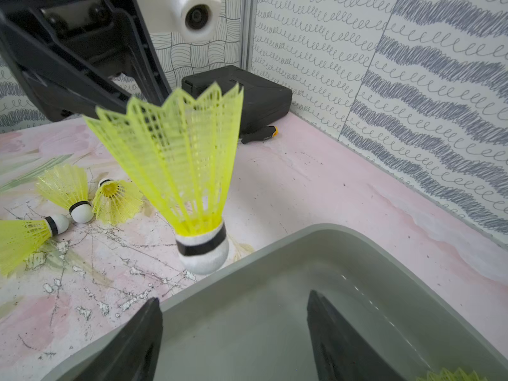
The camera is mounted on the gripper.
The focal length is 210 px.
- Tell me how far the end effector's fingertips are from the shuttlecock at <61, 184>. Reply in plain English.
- Right now, the shuttlecock at <61, 184> is 325 millimeters from the gripper tips.
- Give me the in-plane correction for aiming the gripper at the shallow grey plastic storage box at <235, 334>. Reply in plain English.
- To face the shallow grey plastic storage box at <235, 334> head-on, the hand should translate 1 millimeter right and 141 millimeters down.
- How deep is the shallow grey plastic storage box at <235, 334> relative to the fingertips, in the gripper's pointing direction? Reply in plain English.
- Looking down the gripper's axis, the fingertips are behind the shallow grey plastic storage box at <235, 334> by 73 millimeters.
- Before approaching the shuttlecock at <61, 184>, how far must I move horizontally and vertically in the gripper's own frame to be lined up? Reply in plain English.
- In the gripper's own frame, pointing the fingers straight at the shuttlecock at <61, 184> calls for a shift of 246 millimeters left and 45 millimeters down.
